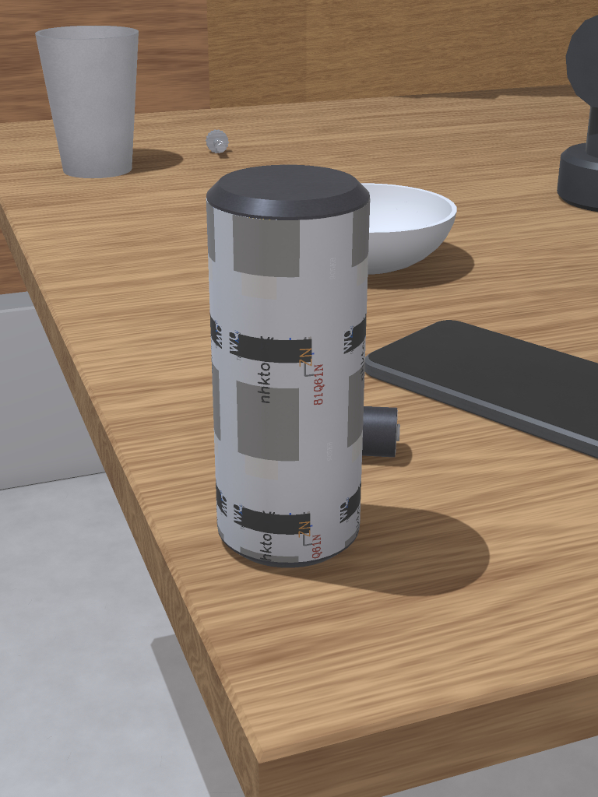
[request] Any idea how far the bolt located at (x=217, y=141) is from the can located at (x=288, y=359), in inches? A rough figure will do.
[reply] approximately 25 inches
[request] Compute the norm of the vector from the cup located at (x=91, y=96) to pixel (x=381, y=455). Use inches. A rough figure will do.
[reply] approximately 20 inches
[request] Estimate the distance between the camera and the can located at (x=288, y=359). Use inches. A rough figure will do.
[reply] approximately 14 inches
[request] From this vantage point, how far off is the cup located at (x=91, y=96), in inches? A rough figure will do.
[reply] approximately 34 inches
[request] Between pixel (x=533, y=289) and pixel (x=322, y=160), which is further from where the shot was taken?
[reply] pixel (x=322, y=160)
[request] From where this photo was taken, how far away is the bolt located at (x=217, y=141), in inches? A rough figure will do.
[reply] approximately 37 inches
